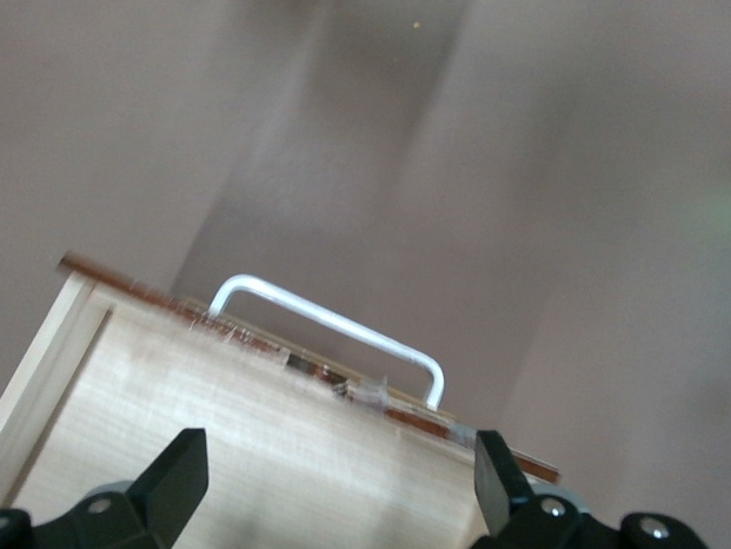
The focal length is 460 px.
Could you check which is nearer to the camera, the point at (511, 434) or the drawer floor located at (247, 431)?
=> That would be the drawer floor located at (247, 431).
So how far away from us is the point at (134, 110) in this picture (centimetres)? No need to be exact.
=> Close to 45 cm.
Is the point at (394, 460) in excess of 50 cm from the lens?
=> Nope
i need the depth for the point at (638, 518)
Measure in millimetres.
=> I'd estimate 98 mm.
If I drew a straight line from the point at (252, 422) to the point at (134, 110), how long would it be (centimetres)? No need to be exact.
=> 33 cm
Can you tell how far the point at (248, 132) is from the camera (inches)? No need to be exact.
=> It's 18 in away.
